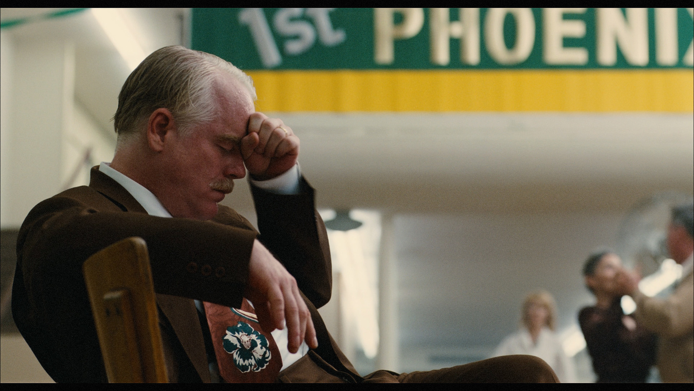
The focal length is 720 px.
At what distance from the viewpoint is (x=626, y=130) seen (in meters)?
5.69

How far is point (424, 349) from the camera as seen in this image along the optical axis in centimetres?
1941

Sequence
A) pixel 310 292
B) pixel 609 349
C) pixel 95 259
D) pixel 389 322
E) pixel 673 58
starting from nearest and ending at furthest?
pixel 95 259, pixel 310 292, pixel 609 349, pixel 673 58, pixel 389 322

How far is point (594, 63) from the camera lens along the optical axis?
18.0 ft

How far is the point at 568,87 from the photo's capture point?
5.58 metres

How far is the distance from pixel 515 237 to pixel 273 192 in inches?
325

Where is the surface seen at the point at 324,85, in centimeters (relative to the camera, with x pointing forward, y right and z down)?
(565, -18, -87)

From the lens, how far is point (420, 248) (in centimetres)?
965

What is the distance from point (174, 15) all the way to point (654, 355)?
4.46 meters

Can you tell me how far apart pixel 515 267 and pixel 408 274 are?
67.4 inches

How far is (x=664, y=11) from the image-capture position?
5.48 meters

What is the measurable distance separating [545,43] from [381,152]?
1.54 meters

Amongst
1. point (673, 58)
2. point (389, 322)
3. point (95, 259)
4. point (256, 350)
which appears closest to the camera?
point (95, 259)

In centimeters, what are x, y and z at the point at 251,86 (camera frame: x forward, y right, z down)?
(119, -16, -18)

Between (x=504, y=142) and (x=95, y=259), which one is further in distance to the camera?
(x=504, y=142)

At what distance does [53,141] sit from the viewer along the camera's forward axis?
5.63 meters

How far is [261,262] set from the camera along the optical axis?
2.48ft

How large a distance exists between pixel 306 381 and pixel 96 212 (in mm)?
433

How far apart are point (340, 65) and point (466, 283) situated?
7285 mm

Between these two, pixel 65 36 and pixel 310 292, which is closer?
pixel 310 292

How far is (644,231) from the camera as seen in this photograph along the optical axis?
3.88 metres

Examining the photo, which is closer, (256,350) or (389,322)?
(256,350)

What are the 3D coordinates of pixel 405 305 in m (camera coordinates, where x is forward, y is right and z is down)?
(14.14, 1.16, 2.17)
